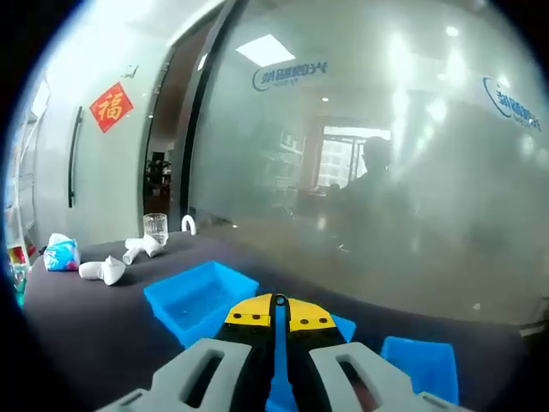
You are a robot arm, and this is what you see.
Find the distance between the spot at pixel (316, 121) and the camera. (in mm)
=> 375 mm
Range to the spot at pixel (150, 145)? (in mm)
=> 1144 mm
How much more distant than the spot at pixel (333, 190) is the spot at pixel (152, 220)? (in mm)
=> 66 mm
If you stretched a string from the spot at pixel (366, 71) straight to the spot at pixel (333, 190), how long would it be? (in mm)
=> 298 mm
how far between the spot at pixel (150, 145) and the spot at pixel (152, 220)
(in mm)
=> 1162 mm
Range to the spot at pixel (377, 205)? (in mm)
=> 330 mm
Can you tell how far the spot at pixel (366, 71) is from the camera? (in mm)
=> 290 mm
